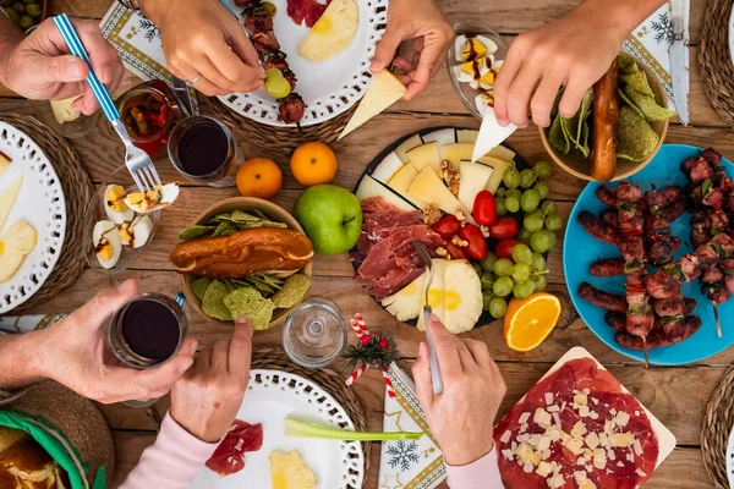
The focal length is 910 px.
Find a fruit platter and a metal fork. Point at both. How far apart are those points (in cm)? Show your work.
Fruit platter: pixel (454, 227), depth: about 108.4 cm
Metal fork: pixel (111, 113), depth: about 94.3 cm
Gap in the image plane: about 38.5 cm
Depth gap = 108.4 - 94.3 = 14.1 cm
Straight-line distance = sqrt(gap in the image plane^2 + depth gap^2) = sqrt(38.5^2 + 14.1^2) = 41.0 cm
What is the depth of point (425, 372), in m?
0.963
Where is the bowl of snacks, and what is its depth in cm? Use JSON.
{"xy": [244, 262], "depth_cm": 100.2}
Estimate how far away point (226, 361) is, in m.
0.971
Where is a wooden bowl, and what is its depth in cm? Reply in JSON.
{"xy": [244, 207], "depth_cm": 103.2}
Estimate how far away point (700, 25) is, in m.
1.100
